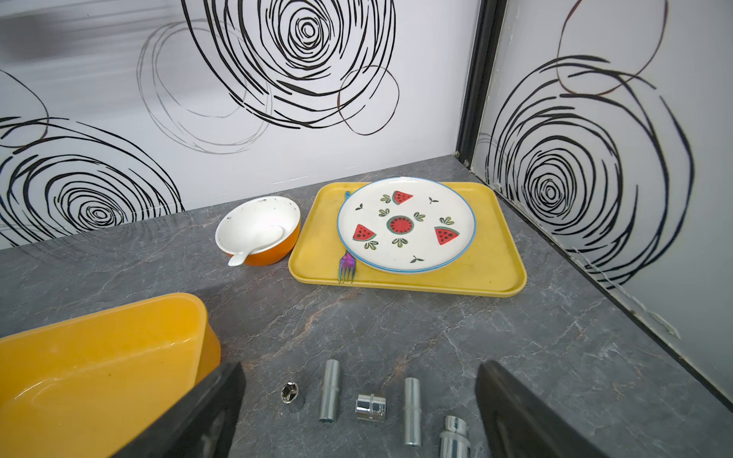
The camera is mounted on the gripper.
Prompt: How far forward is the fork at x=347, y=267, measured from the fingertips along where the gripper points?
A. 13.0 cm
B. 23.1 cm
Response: B. 23.1 cm

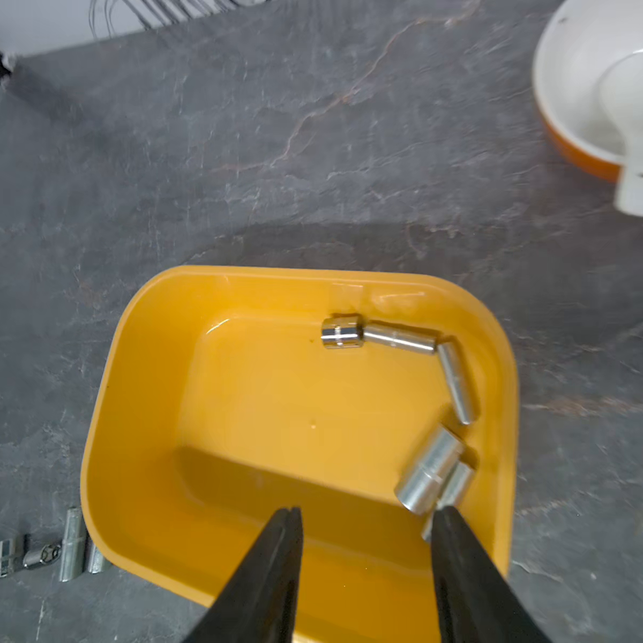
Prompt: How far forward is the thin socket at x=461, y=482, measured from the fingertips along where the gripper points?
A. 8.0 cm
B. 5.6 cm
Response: A. 8.0 cm

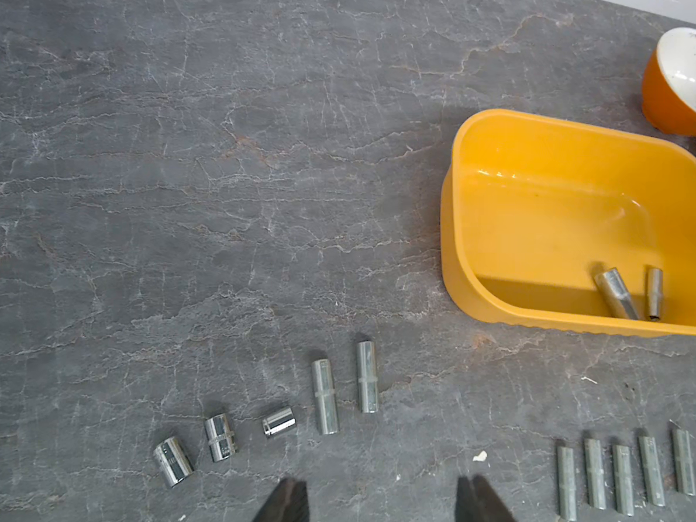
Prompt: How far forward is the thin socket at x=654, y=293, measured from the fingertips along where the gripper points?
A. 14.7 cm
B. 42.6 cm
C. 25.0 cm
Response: C. 25.0 cm

